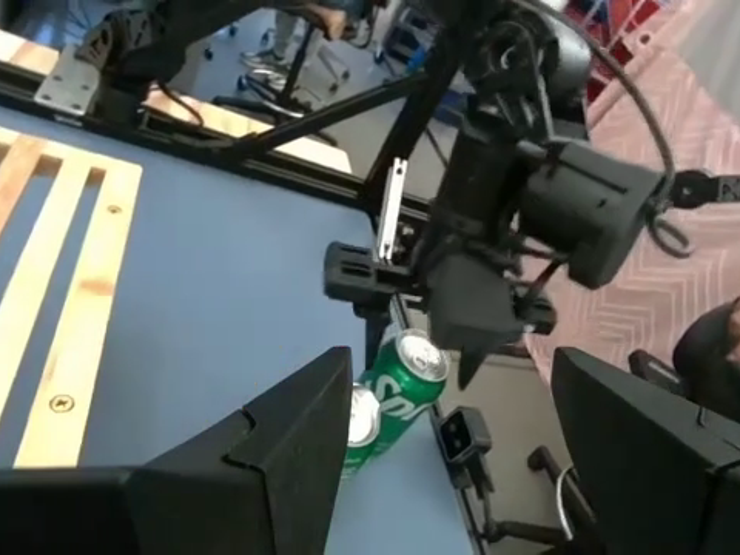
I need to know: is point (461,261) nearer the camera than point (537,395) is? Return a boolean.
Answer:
True
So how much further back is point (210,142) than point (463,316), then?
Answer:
42.4 centimetres.
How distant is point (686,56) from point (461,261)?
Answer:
211.2 centimetres.
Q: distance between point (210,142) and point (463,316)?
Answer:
55.6 centimetres.
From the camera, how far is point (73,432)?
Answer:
21.9 centimetres.
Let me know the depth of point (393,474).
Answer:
48.7 centimetres.
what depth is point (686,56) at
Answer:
185.6 centimetres.
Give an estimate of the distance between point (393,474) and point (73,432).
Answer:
33.2 centimetres.
